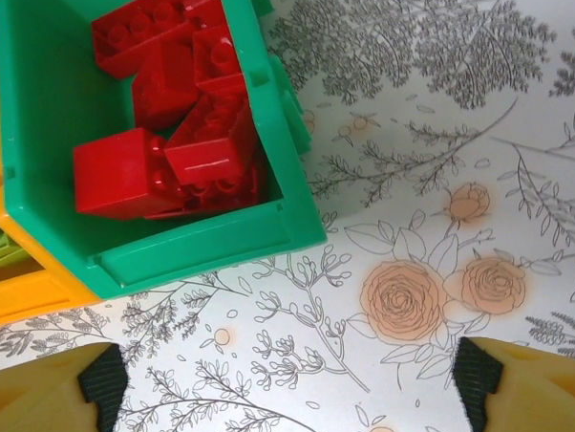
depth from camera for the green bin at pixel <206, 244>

about 16.7 cm

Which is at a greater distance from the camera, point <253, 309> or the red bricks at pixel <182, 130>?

point <253, 309>

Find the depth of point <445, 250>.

about 17.8 cm

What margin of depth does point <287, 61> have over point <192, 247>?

about 4.6 cm

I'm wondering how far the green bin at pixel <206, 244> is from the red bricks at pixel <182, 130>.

about 5.4 cm

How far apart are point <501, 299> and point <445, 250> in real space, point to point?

about 3.2 cm

